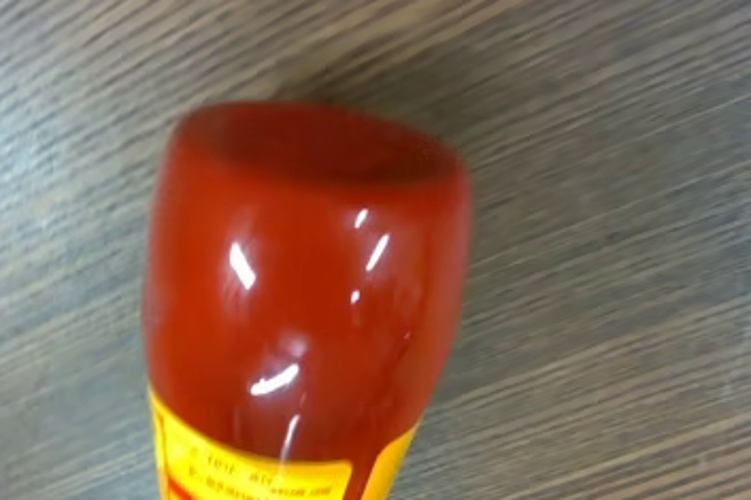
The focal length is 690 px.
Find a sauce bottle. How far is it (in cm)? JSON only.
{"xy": [313, 203], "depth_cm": 10.4}
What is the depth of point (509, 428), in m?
0.187
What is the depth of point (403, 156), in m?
0.116
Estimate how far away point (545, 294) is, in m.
0.171
